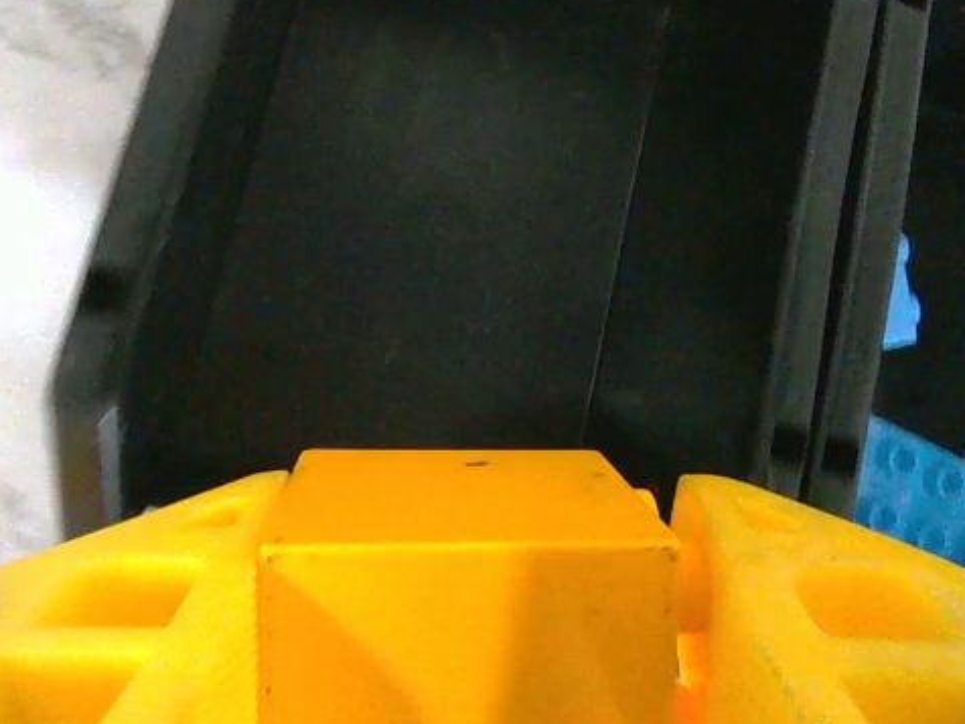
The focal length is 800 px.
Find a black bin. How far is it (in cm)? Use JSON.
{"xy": [485, 169], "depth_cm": 20.9}
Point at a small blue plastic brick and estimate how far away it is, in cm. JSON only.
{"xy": [921, 493], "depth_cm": 20.8}
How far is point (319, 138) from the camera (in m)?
0.199
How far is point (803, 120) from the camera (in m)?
0.150
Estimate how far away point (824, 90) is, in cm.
14.7
